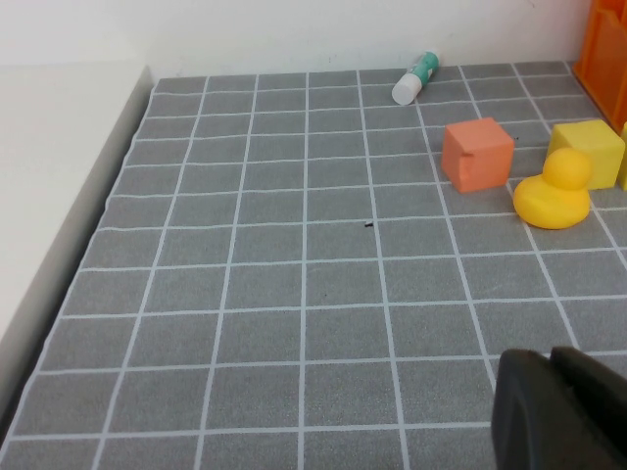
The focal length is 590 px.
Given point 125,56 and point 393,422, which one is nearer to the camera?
point 393,422

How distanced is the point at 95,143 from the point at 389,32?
0.283m

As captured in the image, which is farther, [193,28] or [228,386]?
[193,28]

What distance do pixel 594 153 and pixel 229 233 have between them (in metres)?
0.243

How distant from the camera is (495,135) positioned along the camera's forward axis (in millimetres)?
405

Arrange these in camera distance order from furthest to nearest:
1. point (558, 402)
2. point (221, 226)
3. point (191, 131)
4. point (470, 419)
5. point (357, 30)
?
1. point (357, 30)
2. point (191, 131)
3. point (221, 226)
4. point (470, 419)
5. point (558, 402)

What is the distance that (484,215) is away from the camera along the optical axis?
1.304ft

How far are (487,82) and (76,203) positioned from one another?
0.365 metres

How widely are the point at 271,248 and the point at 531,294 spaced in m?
0.160

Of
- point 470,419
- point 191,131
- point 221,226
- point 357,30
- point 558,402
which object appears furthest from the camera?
point 357,30

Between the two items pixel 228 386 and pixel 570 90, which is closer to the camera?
pixel 228 386

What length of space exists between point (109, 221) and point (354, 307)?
7.49 inches

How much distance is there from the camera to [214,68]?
0.586 meters

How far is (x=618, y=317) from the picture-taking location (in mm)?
325

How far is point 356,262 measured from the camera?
14.57 inches

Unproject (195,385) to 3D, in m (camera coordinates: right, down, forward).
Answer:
(-0.059, 0.074, 0.308)

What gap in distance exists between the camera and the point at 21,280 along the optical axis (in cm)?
36.5

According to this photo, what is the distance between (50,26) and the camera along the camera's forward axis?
57.1cm

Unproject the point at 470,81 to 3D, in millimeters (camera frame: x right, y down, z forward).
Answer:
(147, -147, 543)

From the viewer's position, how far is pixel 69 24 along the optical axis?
56.9 centimetres

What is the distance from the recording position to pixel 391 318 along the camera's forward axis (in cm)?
33.4

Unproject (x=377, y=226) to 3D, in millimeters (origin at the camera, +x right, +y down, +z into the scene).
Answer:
(45, -11, 395)

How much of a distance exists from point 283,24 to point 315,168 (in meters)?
0.183
